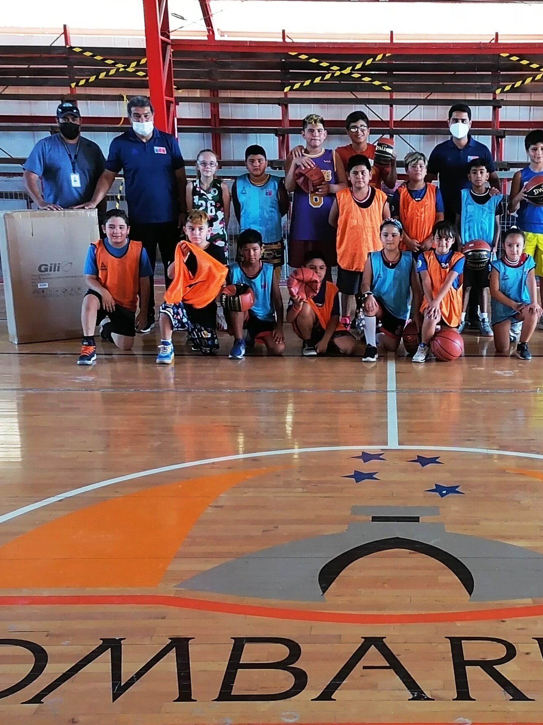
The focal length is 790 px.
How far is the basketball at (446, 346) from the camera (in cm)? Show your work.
Endpoints: (429, 344), (464, 345)
Actual size ≈ 24.3 cm
Size in pixels = √((464 - 429)² + (345 - 344)²) = 35 px
Depth = focal length × actual size / size in pixels = 790 × 24.3 / 35 = 548.5 cm
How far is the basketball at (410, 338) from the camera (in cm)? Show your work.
Endpoints: (407, 323), (414, 354)
Actual size ≈ 23.4 cm
Size in pixels = √((414 - 407)² + (354 - 323)²) = 32 px
Depth = focal length × actual size / size in pixels = 790 × 23.4 / 32 = 577.7 cm
